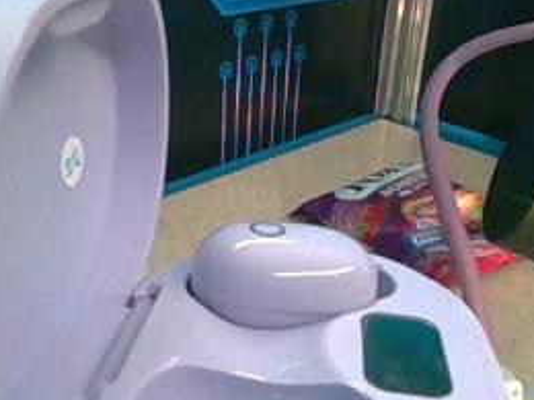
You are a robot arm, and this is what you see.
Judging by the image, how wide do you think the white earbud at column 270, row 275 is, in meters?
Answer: 0.011 meters
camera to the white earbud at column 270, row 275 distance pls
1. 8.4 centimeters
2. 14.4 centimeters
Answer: 1
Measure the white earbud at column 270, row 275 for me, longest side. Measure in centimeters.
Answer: 2.0 centimeters
